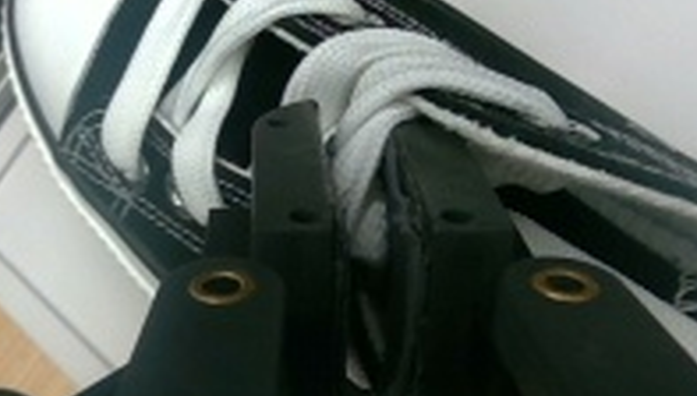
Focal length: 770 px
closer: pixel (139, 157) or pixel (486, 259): pixel (486, 259)
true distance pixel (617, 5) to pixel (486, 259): 12.9 centimetres
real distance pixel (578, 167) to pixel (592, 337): 4.7 centimetres
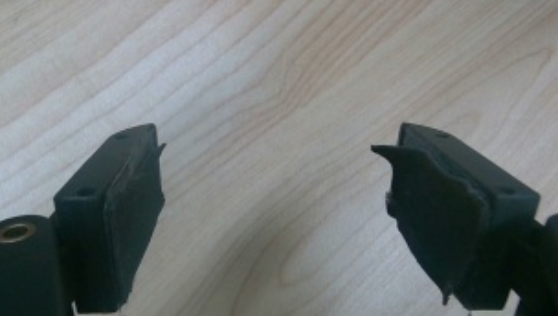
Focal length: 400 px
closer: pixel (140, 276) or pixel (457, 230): pixel (457, 230)
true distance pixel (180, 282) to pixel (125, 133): 6.2 centimetres
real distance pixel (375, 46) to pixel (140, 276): 13.0 centimetres
